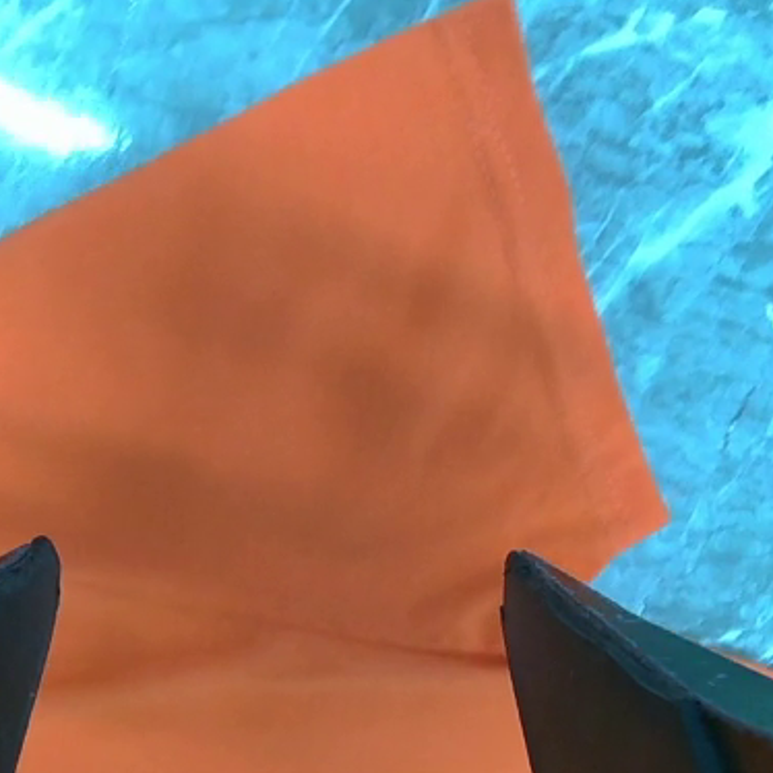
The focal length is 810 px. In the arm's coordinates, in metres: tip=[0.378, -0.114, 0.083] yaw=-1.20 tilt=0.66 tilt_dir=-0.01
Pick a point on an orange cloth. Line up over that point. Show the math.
Orange cloth: at (292, 377)
Where the gripper would land: (215, 468)
Gap right in the image ≈ 0.020 m
Gap up in the image ≈ 0.024 m
Image right, in the arm's axes = (cos(yaw), sin(yaw)) = (cos(-1.20), sin(-1.20)) = (0.362, -0.932)
Image up, in the arm's axes = (-sin(yaw), cos(yaw)) = (0.932, 0.362)
Move = gap right × image right + gap up × image up = 0.020 × (0.362, -0.932) + 0.024 × (0.932, 0.362) = (0.030, -0.010) m
Goal = tip + move = (0.378, -0.114) + (0.030, -0.010) = (0.408, -0.124) m
Distance to move = √(0.030² + (-0.010)²) = 0.032 m
Lined up before the move (within 0.02 m)? 0.032 ≥ 0.02, so no
